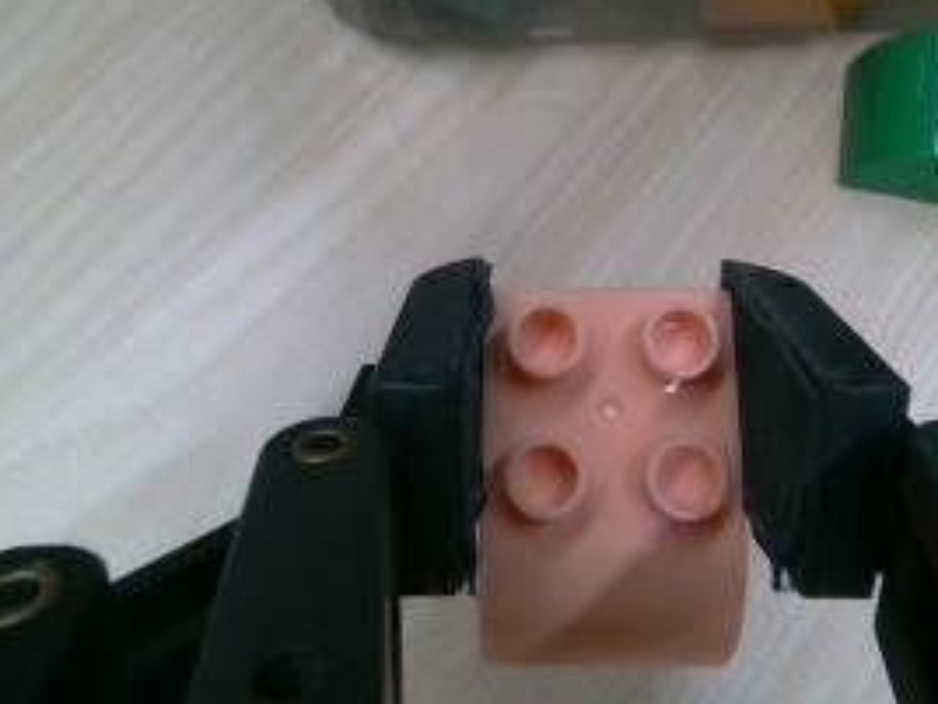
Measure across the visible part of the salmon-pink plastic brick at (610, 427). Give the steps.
Physical span ~ 4.5 cm
Endpoints: (610, 288), (610, 663)
Apparent span = 663 - 288 = 375 px
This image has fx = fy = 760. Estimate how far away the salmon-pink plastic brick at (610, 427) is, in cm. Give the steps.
Depth = focal length * physical span / apparent span = 760 * 4.5 / 375 = 9.1 cm
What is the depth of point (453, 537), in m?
0.078
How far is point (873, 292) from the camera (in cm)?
15.7
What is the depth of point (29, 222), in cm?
16.0
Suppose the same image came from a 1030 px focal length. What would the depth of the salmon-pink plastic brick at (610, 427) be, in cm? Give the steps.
Depth = focal length * physical span / apparent span = 1030 * 4.5 / 375 = 12.4 cm
